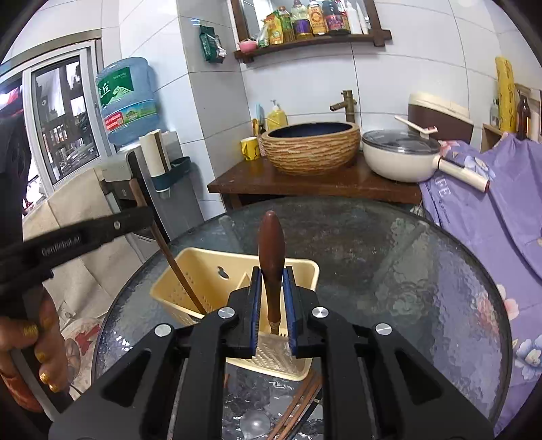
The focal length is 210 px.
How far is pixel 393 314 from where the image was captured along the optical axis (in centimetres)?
24.7

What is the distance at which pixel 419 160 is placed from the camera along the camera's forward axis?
46.4cm

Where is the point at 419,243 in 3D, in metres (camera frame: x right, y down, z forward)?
(0.308, 0.050, 0.350)

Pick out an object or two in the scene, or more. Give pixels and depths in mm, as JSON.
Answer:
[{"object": "basket", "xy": [203, 260], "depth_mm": 212}, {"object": "wooden-handled utensil", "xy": [270, 244], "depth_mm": 110}]

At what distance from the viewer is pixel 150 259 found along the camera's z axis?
46.5 centimetres

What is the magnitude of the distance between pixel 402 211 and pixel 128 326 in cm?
67.0

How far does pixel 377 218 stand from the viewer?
449mm

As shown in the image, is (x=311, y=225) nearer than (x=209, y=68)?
Yes

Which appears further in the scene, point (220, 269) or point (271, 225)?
point (220, 269)

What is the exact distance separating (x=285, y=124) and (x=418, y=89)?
27.89 inches

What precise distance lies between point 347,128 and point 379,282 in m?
0.691

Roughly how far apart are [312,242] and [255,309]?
0.355 m

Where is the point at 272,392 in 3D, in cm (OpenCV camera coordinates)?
(0.2, 21.4, 19.1)

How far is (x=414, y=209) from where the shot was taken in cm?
52.5

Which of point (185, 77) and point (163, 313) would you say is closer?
point (163, 313)

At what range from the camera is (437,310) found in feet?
0.729

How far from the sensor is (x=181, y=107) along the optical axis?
2.416ft

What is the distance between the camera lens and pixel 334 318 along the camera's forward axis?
2.85 inches
